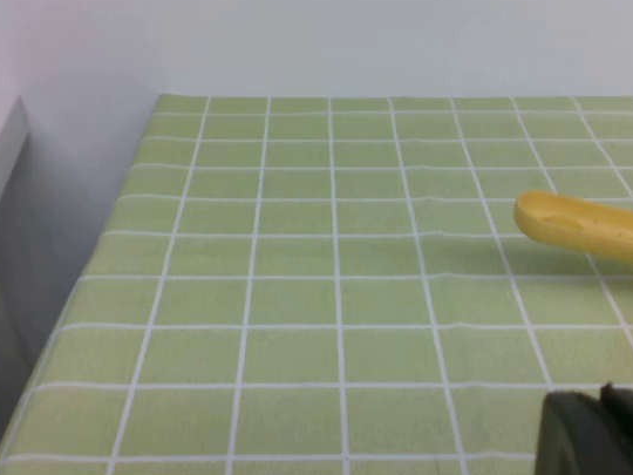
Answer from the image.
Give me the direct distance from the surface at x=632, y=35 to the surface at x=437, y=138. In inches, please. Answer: 6.9 in
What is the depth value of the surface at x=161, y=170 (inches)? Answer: 19.4 in
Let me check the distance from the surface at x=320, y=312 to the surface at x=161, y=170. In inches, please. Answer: 7.2 in
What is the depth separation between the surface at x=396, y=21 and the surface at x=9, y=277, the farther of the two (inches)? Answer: 6.2 in
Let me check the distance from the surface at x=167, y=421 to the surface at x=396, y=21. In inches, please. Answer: 14.3 in
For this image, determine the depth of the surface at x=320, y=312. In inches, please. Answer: 14.8 in
